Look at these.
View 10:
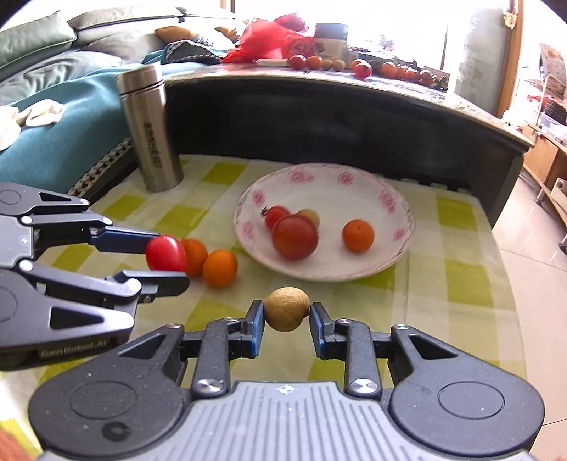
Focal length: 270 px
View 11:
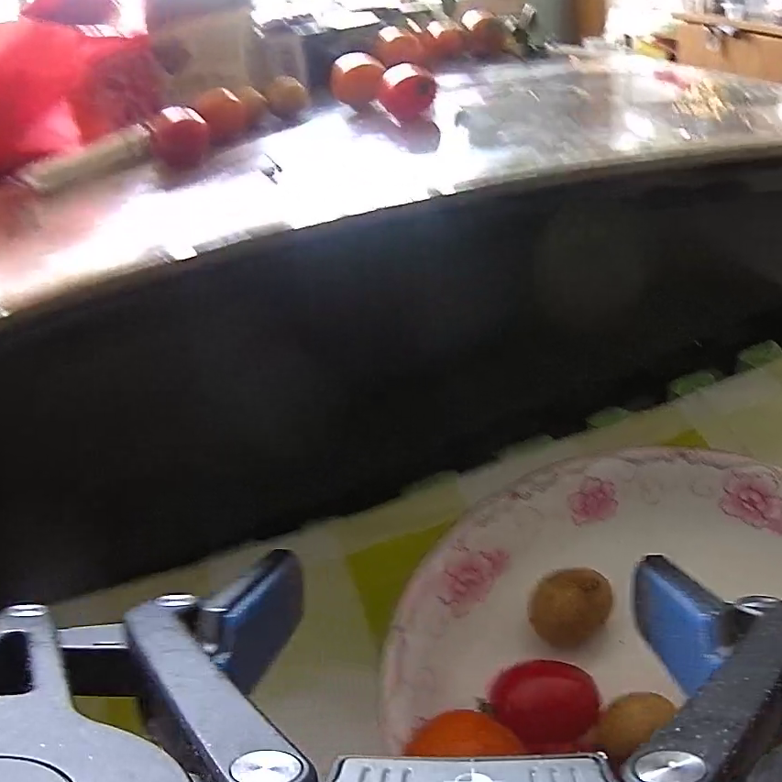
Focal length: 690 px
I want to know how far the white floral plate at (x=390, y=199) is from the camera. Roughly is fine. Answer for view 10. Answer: Somewhere near 28 centimetres.
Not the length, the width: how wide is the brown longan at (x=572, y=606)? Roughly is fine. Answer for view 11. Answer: About 3 centimetres.
